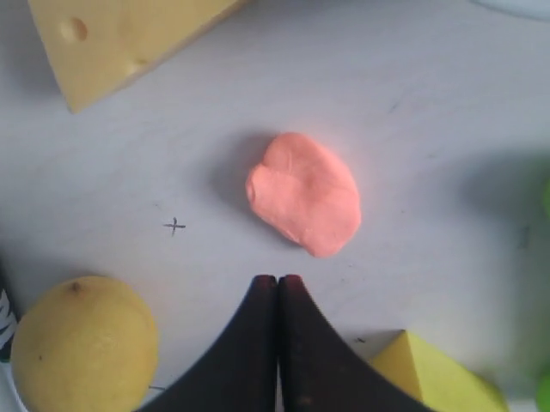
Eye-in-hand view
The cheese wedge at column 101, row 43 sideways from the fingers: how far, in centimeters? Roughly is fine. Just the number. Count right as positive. -6
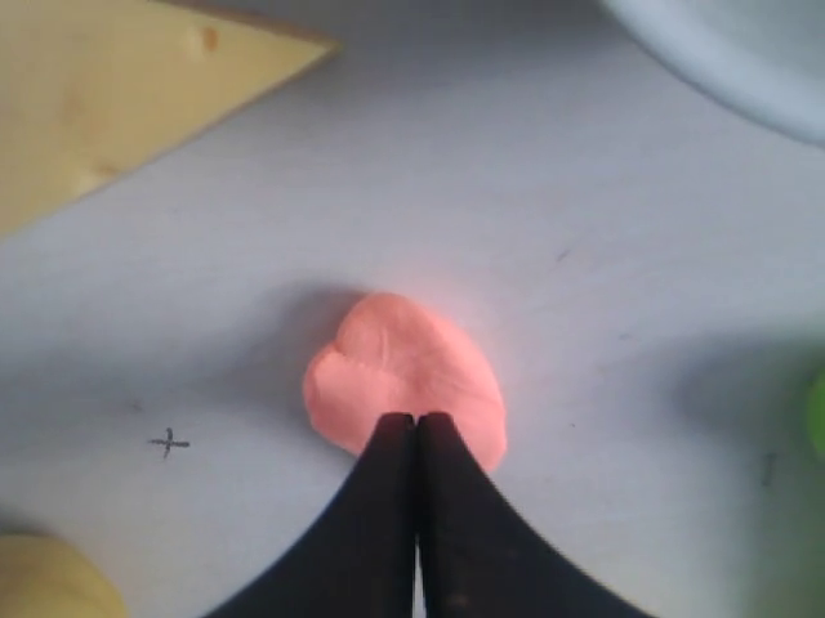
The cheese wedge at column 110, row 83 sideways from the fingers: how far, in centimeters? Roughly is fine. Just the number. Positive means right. -5
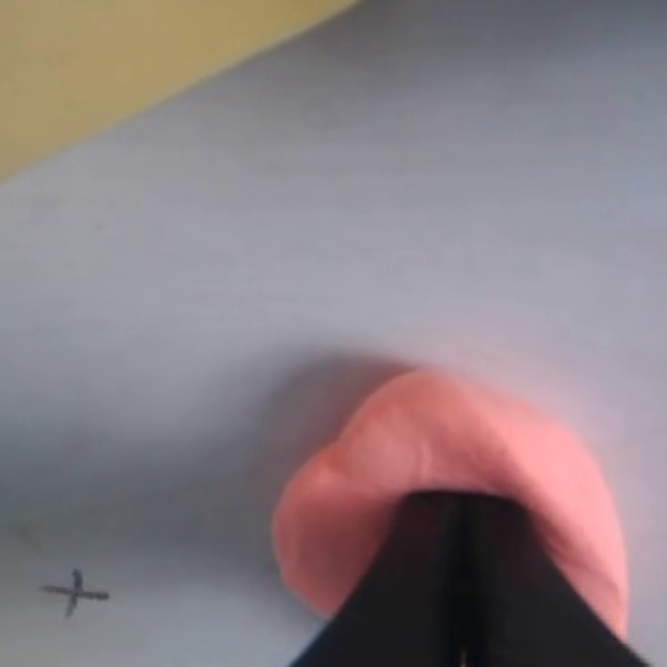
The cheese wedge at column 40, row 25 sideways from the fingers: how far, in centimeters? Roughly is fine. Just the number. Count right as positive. -4
